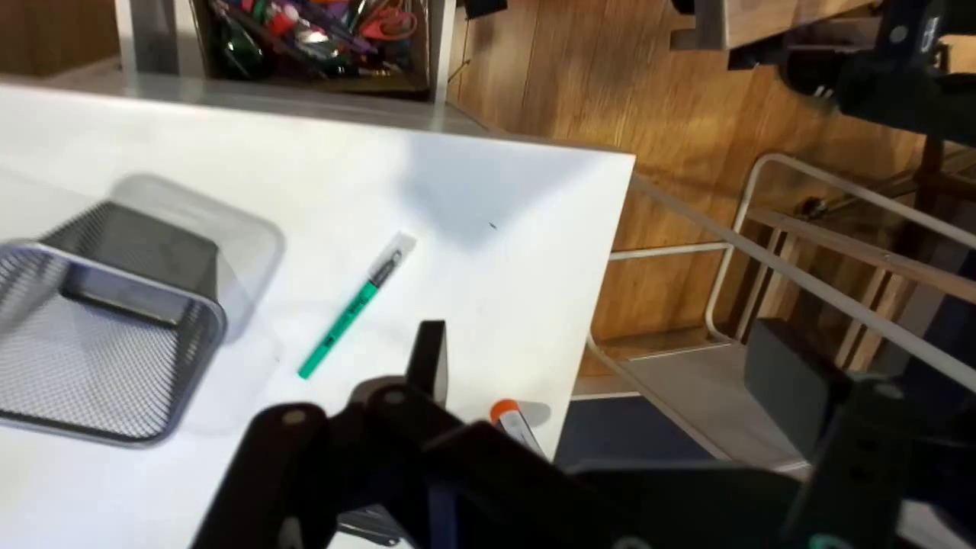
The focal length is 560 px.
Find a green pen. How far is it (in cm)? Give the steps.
Pixel: (401, 245)
Edges: (302, 377), (408, 236)
Size in the image = √((408 − 302)² + (377 − 236)²) = 176 px
True size ≈ 13.2 cm
Depth = focal length × true size / size in the image = 560 × 13.2 / 176 = 42.0 cm
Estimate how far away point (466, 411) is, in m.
0.479
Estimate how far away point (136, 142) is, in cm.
32.5
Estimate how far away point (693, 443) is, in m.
1.173
